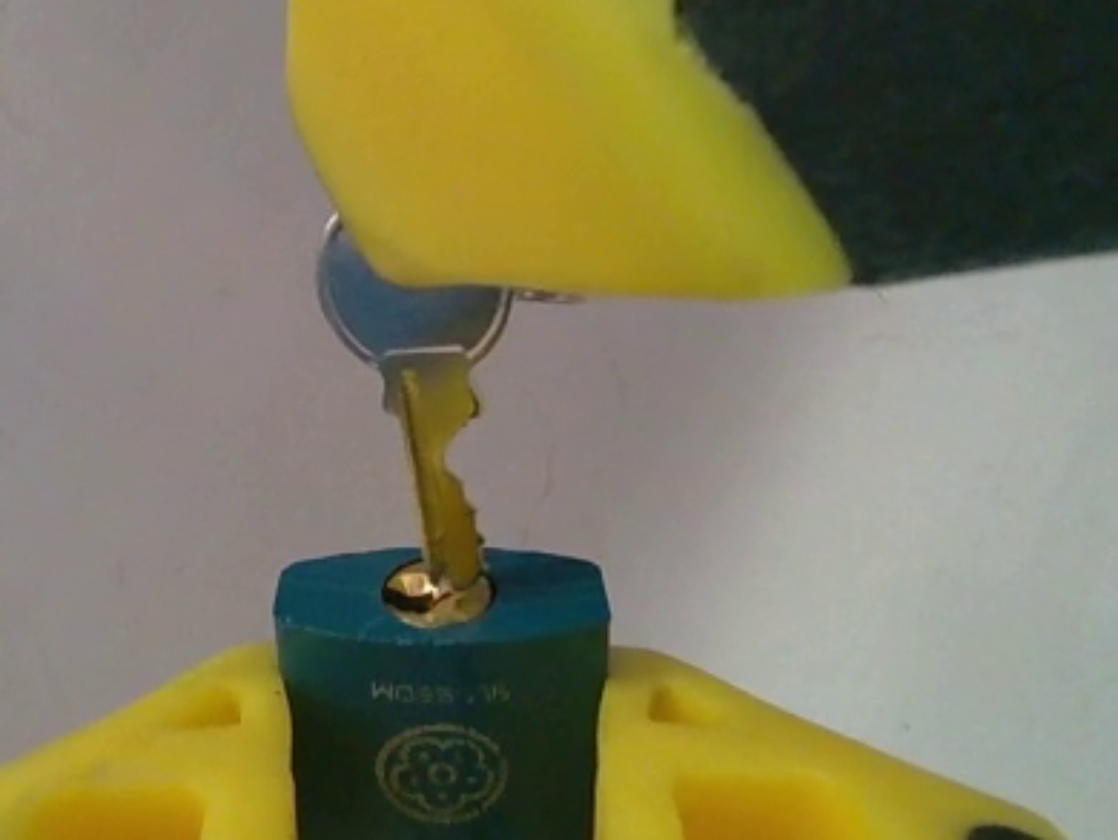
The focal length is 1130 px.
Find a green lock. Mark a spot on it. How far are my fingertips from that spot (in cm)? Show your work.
Where the fingertips would meet: pixel (450, 718), depth ≈ 9.4 cm
Green lock: pixel (440, 738), depth ≈ 8.3 cm
Ahead = object depth - fingertip depth = 8.3 - 9.4 = -1.1 cm
Right of the fingertips ≈ -0.1 cm
Down from the fingertips ≈ -0.2 cm
Distance = sqrt(ahead^2 + right^2 + down^2) = sqrt((-1.1)^2 + (-0.1)^2 + (-0.2)^2) = 1.1 cm
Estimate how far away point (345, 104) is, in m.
0.064
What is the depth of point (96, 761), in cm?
7.3
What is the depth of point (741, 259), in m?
0.044
